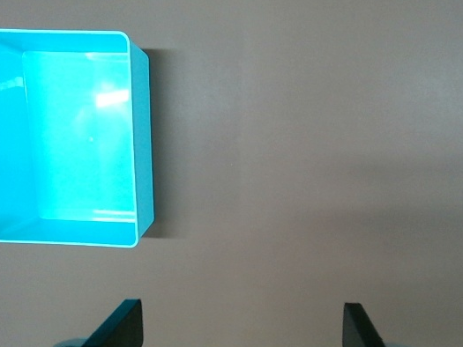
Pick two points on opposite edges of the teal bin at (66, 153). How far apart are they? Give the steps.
Physical span ≈ 32.6 cm
Opposite edges: (66, 31), (66, 243)
Apparent span = 243 − 31 = 212 px
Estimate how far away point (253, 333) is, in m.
0.67
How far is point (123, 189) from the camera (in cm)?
62.5
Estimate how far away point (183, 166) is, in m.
0.61
